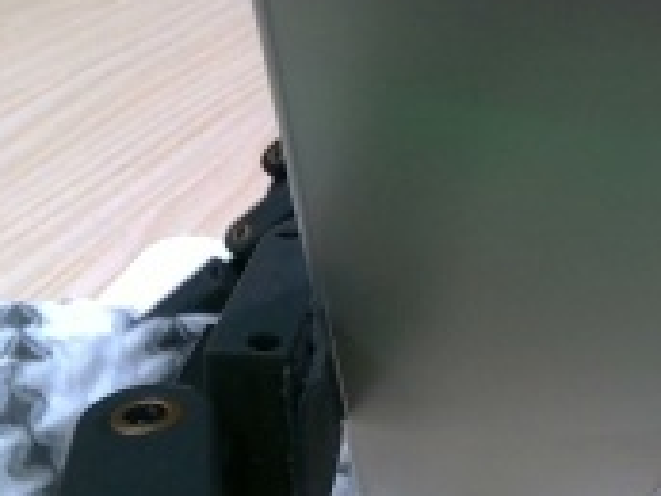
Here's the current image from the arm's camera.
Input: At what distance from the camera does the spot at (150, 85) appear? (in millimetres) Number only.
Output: 385
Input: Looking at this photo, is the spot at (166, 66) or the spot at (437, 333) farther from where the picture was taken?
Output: spot at (166, 66)
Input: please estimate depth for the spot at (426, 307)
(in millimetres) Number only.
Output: 76
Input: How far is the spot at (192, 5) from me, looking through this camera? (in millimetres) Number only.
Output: 452
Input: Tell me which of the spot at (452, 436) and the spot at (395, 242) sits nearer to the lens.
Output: spot at (395, 242)
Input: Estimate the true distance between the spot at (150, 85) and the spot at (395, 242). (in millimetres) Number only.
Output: 335
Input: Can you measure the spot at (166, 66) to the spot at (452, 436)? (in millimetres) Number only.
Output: 334
